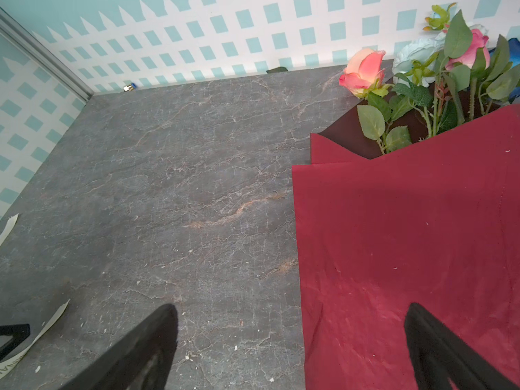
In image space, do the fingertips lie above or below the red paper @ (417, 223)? Below.
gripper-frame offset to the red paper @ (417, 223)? Right: 14.3cm; down: 6.2cm; forward: 15.0cm.
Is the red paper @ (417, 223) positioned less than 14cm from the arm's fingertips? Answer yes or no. No.
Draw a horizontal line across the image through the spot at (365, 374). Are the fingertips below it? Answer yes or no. No.
